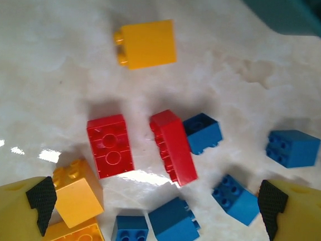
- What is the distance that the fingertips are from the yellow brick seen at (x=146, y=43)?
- 10.5 centimetres
